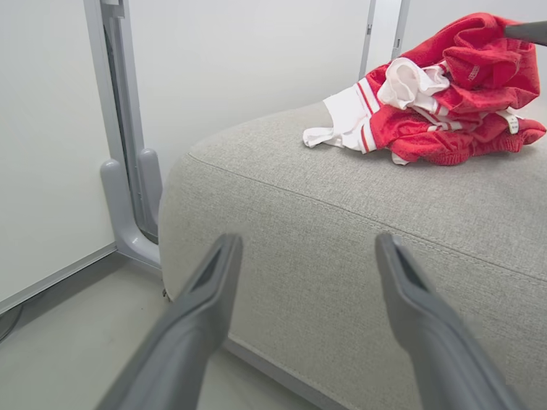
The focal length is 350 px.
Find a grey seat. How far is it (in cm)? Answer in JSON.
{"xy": [514, 222], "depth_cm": 30.6}
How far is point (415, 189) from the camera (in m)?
0.34
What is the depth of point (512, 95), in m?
0.36
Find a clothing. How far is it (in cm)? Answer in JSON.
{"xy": [427, 106], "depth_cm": 37.4}
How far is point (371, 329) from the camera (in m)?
0.33
